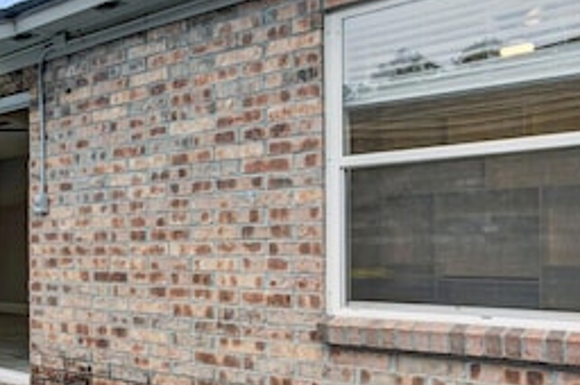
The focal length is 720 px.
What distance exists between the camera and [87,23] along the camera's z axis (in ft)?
15.0

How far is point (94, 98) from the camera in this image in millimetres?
4681

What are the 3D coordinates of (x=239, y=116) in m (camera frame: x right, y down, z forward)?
(-0.30, -0.41, 4.02)

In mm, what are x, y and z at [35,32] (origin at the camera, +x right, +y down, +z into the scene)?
(-1702, -1080, 4712)

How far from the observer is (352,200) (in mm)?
3744

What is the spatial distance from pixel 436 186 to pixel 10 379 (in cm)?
357

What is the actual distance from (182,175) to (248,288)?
0.80 metres

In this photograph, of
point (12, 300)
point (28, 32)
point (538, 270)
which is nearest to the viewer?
point (538, 270)

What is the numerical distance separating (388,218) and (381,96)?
1.92 ft

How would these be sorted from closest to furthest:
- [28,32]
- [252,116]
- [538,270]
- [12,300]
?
[538,270] < [252,116] < [28,32] < [12,300]

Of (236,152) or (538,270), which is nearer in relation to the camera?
(538,270)

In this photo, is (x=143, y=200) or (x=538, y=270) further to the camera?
(x=143, y=200)

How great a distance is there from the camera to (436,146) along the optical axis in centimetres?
356

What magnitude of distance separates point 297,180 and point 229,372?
1.11m

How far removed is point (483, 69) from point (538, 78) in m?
0.23

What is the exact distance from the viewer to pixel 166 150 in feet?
14.1

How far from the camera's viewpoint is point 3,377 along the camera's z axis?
208 inches

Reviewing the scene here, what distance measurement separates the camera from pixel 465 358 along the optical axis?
130 inches

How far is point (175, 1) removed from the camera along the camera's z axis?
426 centimetres

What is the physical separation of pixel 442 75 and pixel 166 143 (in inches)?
62.2

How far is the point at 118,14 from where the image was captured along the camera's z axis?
4.44 meters

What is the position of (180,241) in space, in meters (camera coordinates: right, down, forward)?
(-0.65, 0.28, 4.19)

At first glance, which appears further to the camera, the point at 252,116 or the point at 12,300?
the point at 12,300
